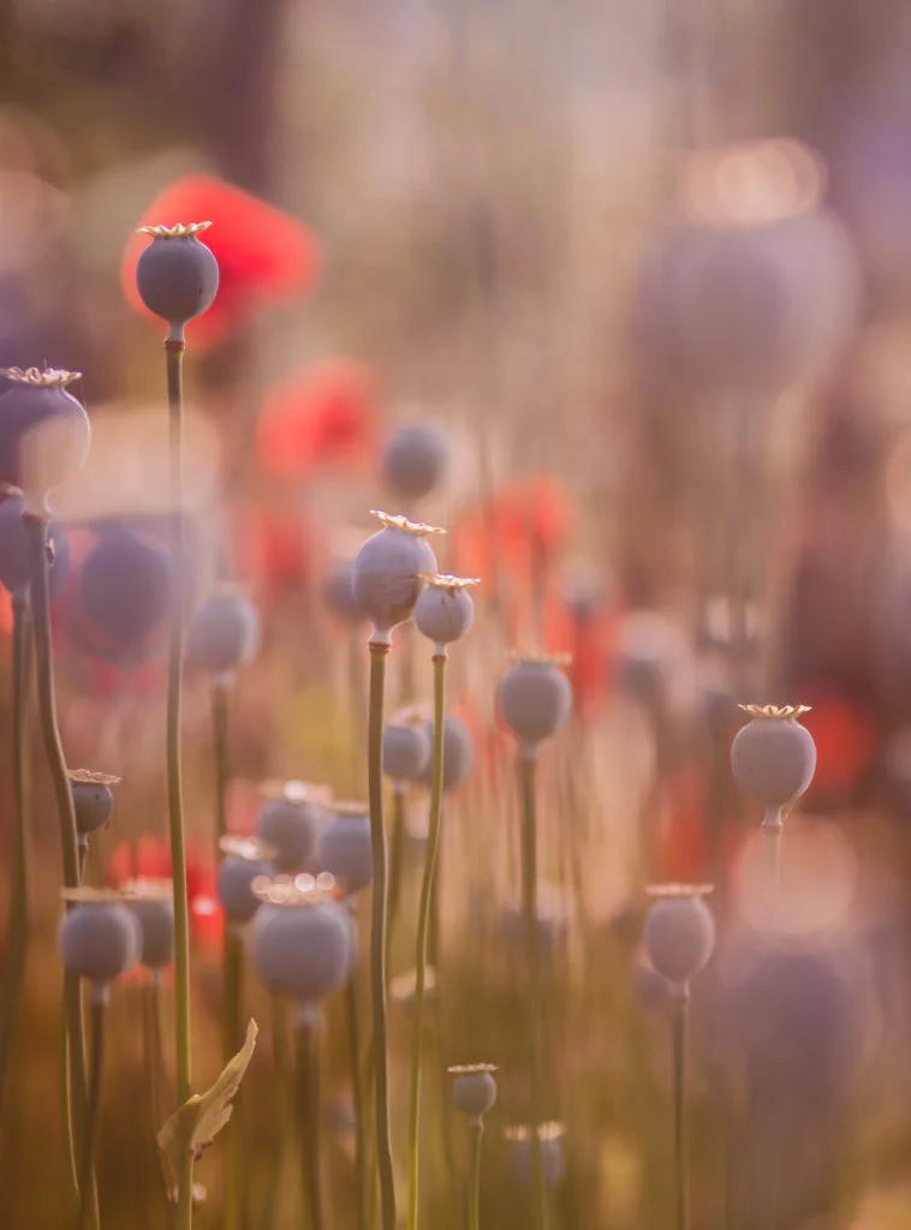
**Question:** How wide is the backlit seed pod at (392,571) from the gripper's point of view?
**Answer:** 2.8 centimetres

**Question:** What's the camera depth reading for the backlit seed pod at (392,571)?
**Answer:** 84.5 centimetres

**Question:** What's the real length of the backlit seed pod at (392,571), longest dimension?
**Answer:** 4.4 centimetres

